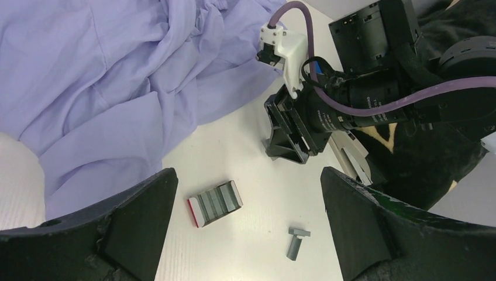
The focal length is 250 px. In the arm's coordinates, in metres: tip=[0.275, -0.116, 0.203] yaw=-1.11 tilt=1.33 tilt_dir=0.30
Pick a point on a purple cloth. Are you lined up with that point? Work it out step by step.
Purple cloth: pixel (126, 70)
Going straight down, the gripper lands at: (159, 211)
Offset right in the image ≈ -0.071 m
Offset up in the image ≈ 0.117 m
Image right, in the arm's axes = (cos(yaw), sin(yaw)) = (cos(-1.11), sin(-1.11)) = (0.445, -0.896)
Image up, in the arm's axes = (-sin(yaw), cos(yaw)) = (0.896, 0.445)
Move = offset right × image right + offset up × image up = -0.071 × (0.445, -0.896) + 0.117 × (0.896, 0.445) = (0.073, 0.116) m
New position = tip + move = (0.275, -0.116) + (0.073, 0.116) = (0.348, 0.000) m
Length of the move = √(0.073² + 0.116²) = 0.137 m
Lined up (within 0.02 m)? 0.137 ≥ 0.02, so no
